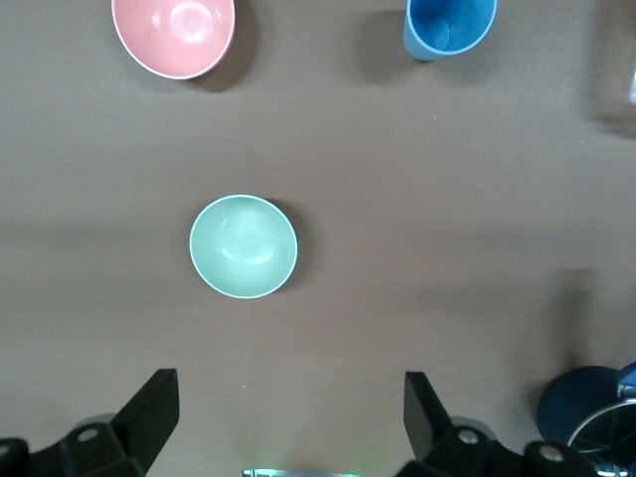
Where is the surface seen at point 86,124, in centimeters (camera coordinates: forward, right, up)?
(50.6, -31.0, 15.3)

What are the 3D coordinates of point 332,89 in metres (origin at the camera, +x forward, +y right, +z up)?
(0.481, 0.015, 0.188)

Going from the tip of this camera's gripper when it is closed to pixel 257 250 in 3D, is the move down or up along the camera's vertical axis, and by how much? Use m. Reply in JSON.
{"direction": "up", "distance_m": 0.045}

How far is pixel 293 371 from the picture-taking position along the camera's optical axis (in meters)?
0.588

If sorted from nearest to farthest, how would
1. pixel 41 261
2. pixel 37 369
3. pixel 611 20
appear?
pixel 611 20 < pixel 41 261 < pixel 37 369

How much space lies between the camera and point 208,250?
0.512 m

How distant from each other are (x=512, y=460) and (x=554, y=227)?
1.618 feet

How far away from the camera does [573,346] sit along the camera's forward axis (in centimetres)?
55.5

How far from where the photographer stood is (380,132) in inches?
19.34

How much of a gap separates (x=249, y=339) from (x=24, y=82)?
45.8 centimetres

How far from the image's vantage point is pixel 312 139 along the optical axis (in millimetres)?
498

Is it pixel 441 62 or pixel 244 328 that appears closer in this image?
pixel 441 62

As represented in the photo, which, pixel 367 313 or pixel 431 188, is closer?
pixel 431 188

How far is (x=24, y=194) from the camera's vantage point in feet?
1.753

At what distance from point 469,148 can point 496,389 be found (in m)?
0.362

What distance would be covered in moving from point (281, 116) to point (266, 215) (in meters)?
0.129

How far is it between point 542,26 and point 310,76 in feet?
0.921

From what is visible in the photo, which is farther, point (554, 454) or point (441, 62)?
point (441, 62)

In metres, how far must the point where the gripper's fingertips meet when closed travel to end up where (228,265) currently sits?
0.383

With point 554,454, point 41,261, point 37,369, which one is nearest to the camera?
point 554,454

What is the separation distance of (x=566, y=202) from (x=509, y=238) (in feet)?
0.279

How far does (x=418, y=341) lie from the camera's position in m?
0.564

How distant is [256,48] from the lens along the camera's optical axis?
0.472 meters

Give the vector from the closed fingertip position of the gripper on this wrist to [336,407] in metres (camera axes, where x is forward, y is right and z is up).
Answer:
(0.437, 0.036, -0.204)

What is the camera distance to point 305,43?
1.537 ft

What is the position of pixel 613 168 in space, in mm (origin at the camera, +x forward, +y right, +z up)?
(489, 376, 92)

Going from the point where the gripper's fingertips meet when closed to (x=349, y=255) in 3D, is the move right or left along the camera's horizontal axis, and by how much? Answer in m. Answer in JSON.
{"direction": "right", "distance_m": 0.051}
